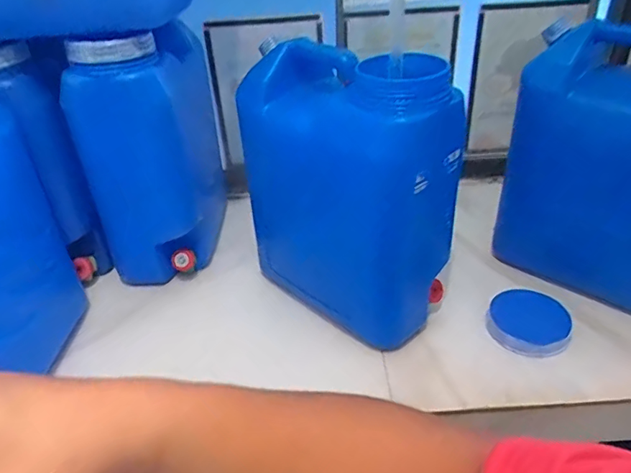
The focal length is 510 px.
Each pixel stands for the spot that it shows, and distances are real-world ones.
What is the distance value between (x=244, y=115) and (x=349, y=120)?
0.180 m

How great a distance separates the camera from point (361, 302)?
0.754 metres

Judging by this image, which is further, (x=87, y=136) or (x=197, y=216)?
(x=197, y=216)

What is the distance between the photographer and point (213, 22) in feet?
3.231

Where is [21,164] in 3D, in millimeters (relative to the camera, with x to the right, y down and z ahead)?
(-403, -99, 696)

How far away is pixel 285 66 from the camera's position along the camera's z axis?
680 millimetres

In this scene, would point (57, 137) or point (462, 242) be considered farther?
point (462, 242)

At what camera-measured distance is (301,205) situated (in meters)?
0.742

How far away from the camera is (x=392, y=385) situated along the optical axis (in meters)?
0.727

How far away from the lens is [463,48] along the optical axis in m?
0.992

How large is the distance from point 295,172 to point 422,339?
32.6 cm

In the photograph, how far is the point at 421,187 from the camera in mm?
613

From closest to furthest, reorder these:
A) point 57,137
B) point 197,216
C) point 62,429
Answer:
point 62,429, point 57,137, point 197,216

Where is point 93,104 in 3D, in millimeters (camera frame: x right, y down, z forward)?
(-314, -187, 718)

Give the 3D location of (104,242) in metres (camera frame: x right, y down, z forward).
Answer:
(-0.380, 0.011, 0.913)

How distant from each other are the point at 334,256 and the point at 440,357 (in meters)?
0.226

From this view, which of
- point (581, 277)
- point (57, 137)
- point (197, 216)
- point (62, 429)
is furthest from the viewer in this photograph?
point (581, 277)

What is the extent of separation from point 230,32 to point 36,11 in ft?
1.376

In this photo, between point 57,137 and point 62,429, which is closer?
point 62,429

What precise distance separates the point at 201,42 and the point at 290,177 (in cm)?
42.2

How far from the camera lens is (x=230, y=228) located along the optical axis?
117.4 cm

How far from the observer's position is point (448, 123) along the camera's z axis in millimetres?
588

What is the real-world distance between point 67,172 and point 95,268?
0.204m
